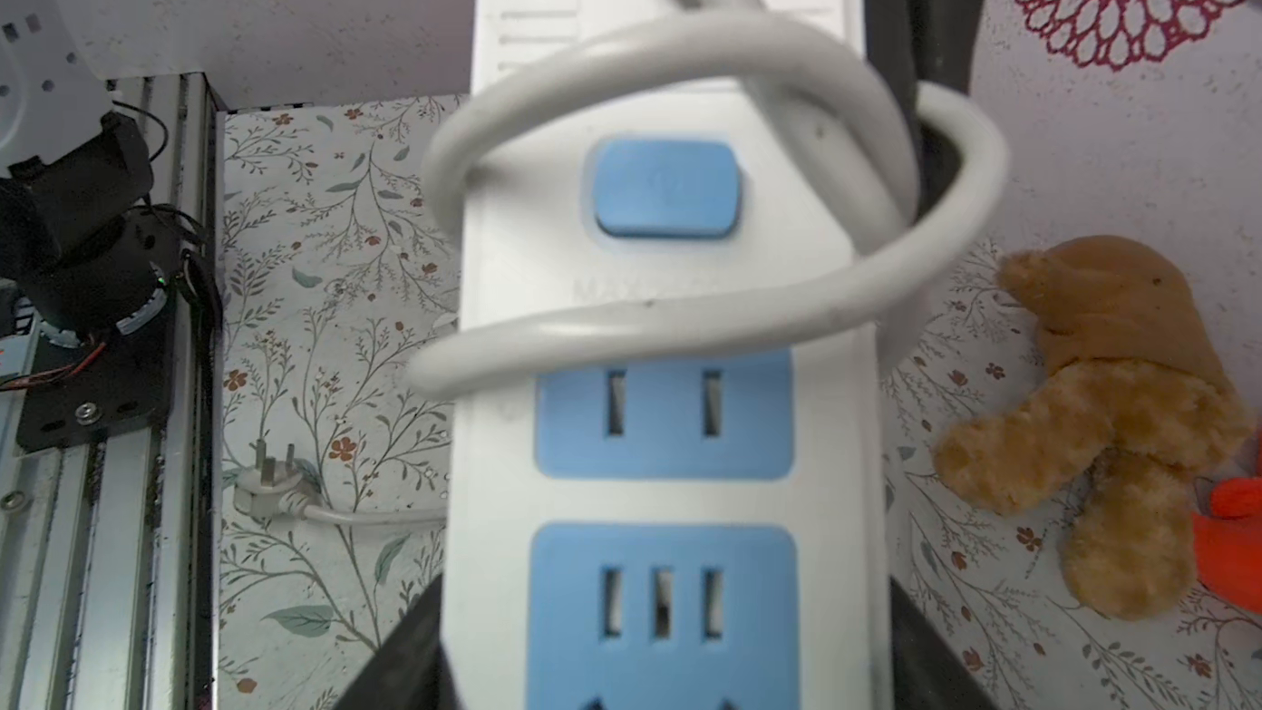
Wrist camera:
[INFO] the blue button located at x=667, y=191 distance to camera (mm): 79
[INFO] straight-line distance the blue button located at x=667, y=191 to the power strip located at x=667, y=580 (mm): 44
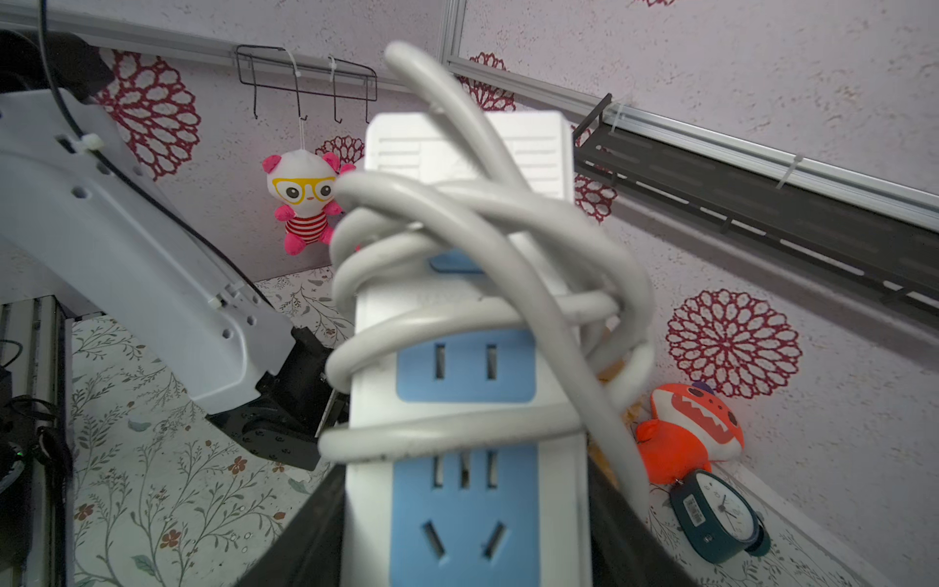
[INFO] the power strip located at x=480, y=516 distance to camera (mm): 70
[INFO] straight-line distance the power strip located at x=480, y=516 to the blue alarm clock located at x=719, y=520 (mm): 516
